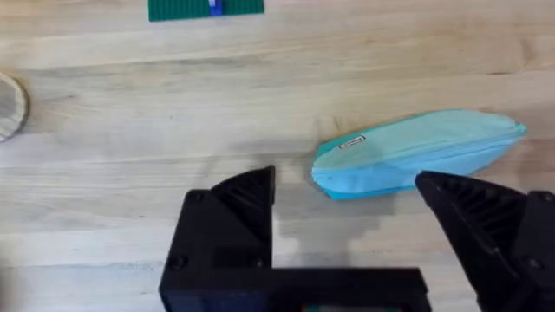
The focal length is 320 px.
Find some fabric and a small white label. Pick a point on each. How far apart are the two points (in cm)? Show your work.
Fabric: pixel (452, 141), depth ≈ 33.5 cm
Small white label: pixel (359, 139), depth ≈ 37.8 cm
Gap across the image ≈ 8.7 cm
Depth gap = 37.8 - 33.5 = 4.3 cm
Straight-line distance = sqrt(gap across the image^2 + depth gap^2) = sqrt(8.7^2 + 4.3^2) = 9.7 cm
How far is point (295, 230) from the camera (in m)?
0.422
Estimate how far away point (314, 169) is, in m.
0.383
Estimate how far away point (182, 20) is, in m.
0.440
